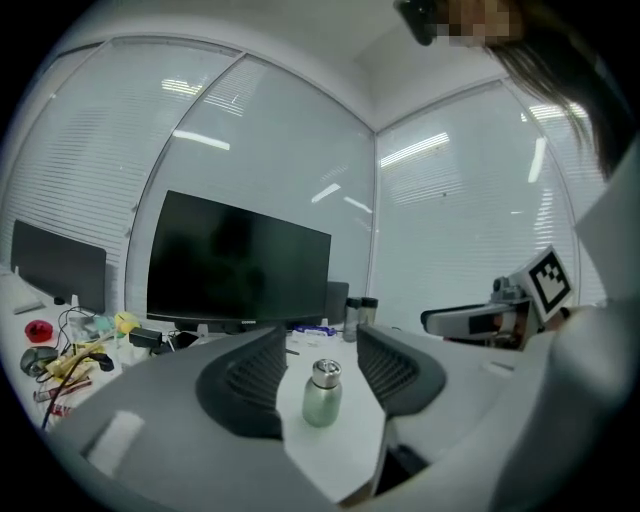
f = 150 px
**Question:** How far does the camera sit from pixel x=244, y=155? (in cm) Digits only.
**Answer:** 55

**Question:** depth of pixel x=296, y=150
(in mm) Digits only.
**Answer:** 699

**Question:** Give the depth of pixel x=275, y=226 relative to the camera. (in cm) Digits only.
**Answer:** 50

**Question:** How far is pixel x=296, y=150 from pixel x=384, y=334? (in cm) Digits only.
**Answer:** 87

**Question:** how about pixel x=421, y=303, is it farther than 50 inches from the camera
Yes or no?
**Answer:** No

